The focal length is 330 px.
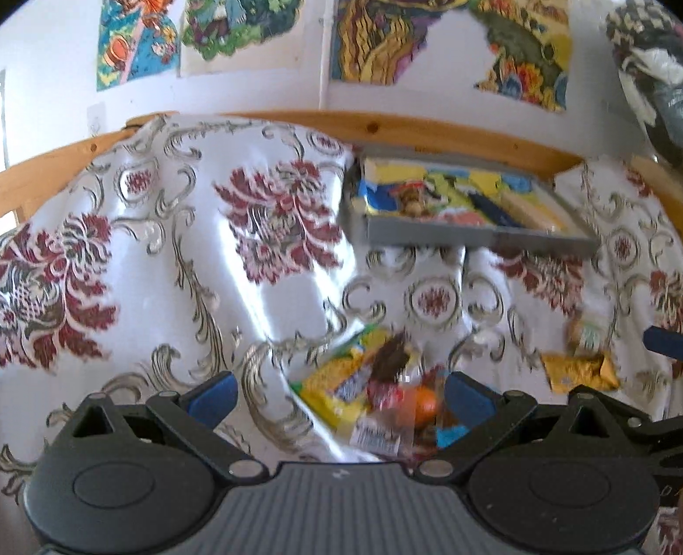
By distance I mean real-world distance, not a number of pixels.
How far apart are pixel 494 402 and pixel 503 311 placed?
0.827ft

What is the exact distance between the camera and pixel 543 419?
7.3 centimetres

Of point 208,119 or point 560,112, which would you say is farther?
point 560,112

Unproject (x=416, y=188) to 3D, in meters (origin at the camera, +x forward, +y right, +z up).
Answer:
(0.461, 0.110, 0.132)

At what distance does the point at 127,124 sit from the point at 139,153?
0.232m

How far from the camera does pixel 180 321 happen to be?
25.3 centimetres

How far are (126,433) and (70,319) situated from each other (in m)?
0.204

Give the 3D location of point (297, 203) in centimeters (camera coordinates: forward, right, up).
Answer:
(37.3, -5.2, 8.7)

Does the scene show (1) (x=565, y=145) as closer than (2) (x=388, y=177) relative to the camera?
No

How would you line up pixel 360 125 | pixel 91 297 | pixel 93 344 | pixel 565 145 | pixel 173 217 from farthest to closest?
pixel 565 145 > pixel 360 125 > pixel 173 217 > pixel 91 297 > pixel 93 344

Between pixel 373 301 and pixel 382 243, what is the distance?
0.096 meters

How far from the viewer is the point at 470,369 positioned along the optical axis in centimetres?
28.7

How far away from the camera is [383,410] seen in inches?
8.83

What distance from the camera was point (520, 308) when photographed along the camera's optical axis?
0.326 meters

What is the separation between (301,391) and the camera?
0.231m

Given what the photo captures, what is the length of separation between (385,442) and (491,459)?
16.4cm

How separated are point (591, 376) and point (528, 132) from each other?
1.814 feet

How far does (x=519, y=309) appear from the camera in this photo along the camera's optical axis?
323mm

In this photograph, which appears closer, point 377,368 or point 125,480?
point 125,480

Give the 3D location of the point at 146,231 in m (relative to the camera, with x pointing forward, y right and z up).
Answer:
(0.293, -0.203, 0.050)

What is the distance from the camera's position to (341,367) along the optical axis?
0.254 m

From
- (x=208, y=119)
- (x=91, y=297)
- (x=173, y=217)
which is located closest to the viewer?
(x=91, y=297)

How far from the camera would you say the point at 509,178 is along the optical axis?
557 millimetres
